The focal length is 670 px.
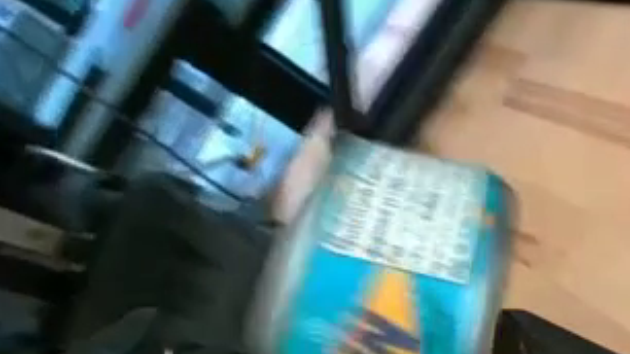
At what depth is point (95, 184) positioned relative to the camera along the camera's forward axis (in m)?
0.207

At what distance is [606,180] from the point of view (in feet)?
1.438

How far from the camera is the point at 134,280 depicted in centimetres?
20.2

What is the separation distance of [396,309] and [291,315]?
0.016m

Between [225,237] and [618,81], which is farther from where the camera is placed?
[618,81]

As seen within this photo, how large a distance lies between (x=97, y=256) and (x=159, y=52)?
1.020 meters

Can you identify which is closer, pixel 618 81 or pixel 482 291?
pixel 482 291

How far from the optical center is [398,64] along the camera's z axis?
2.267ft

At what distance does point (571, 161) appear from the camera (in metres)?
0.470

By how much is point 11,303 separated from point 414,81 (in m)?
0.509

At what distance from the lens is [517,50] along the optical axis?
1.915 ft

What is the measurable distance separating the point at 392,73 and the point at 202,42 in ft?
1.975

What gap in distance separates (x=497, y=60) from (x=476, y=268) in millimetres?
522

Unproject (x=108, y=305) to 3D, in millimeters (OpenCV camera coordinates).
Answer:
(-63, 39, 197)

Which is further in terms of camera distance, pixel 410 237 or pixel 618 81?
pixel 618 81

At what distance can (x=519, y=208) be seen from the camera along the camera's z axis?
47.9 centimetres

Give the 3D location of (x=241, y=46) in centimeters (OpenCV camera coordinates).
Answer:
(-13.7, -23.9, 124.1)

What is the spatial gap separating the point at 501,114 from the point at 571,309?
0.196 meters

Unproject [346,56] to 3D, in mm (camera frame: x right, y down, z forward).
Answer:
(28, -110, 630)

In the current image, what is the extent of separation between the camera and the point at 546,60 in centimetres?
54.9

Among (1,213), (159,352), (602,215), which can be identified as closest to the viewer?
(159,352)

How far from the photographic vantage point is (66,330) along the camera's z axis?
7.68 inches

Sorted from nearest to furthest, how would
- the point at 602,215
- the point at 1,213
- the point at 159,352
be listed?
the point at 159,352, the point at 1,213, the point at 602,215
